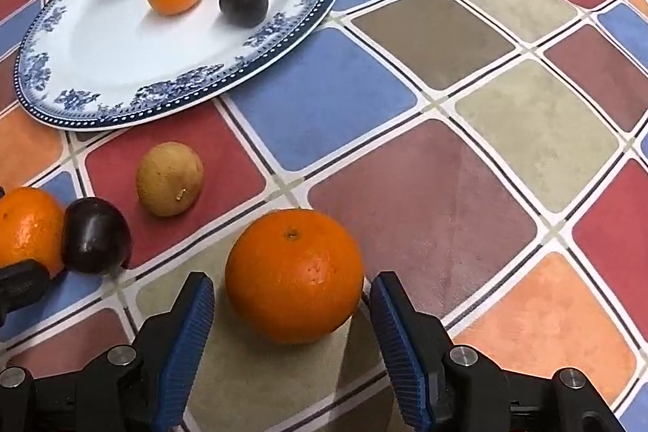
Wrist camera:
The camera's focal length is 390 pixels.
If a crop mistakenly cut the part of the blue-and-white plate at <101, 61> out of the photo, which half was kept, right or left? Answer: right
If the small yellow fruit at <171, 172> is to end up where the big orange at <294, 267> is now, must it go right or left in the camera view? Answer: right
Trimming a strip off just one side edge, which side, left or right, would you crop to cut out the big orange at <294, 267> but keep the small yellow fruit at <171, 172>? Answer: right
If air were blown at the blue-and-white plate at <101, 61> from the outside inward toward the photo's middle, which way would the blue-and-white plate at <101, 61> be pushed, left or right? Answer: right
